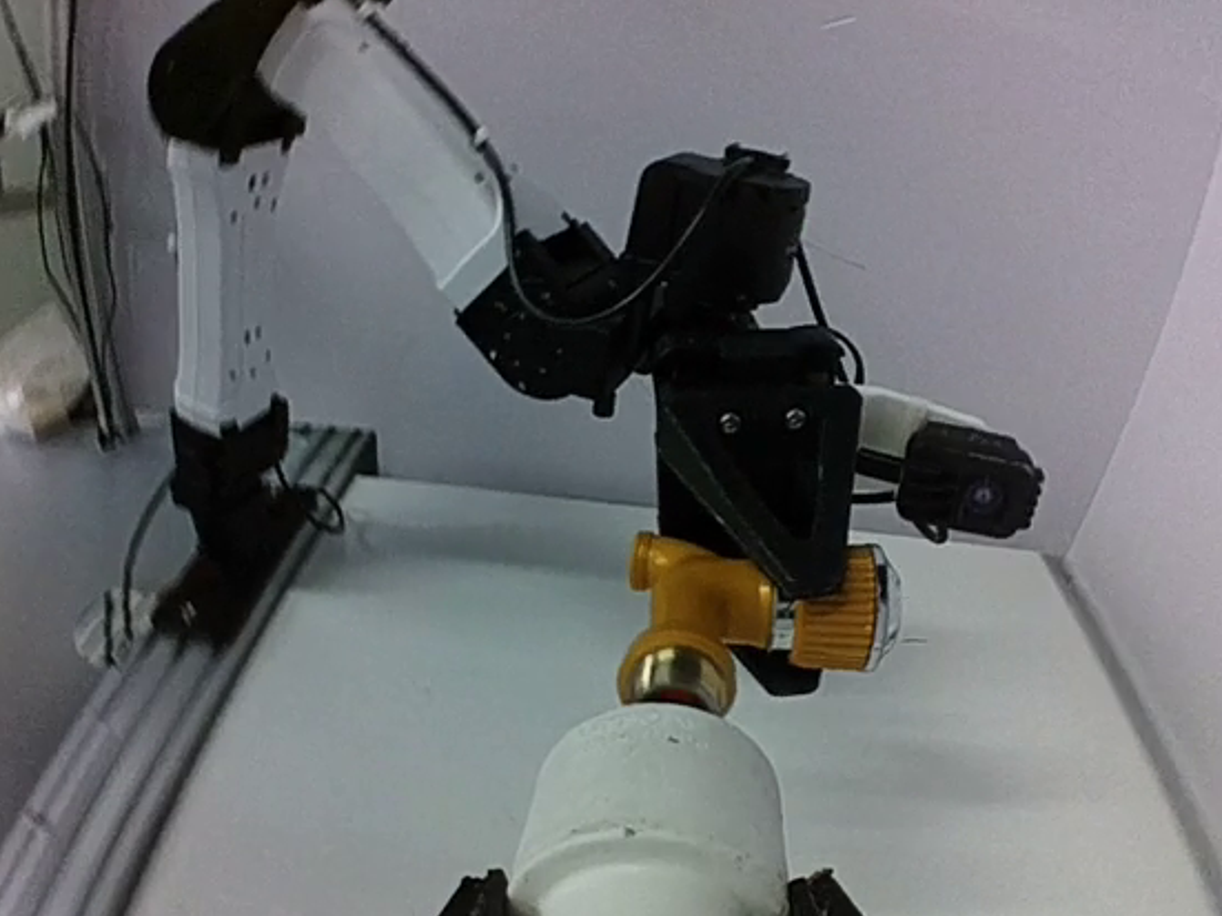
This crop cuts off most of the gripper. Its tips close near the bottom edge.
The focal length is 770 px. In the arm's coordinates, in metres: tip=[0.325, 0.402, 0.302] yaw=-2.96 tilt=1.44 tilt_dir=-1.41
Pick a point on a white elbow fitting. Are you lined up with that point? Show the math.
White elbow fitting: pixel (648, 894)
Where the gripper would land, going straight down: (661, 913)
Gap right in the picture ≈ -0.004 m
Gap up in the picture ≈ -0.007 m (as if seen from straight overhead; perspective puts the point's pixel above the landing spot)
Picture right, in the arm's axes = (cos(yaw), sin(yaw)) = (cos(-2.96), sin(-2.96)) = (-0.984, -0.181)
Picture up, in the arm's axes = (-sin(yaw), cos(yaw)) = (0.181, -0.984)
Move = gap right × picture right + gap up × picture up = -0.004 × (-0.984, -0.181) + (-0.007) × (0.181, -0.984) = (0.003, 0.008) m
Target = tip + move = (0.325, 0.402) + (0.003, 0.008) = (0.328, 0.410) m
Distance to move = √(0.003² + 0.008²) = 0.009 m
Lined up (within 0.02 m)? 0.009 < 0.02, so yes
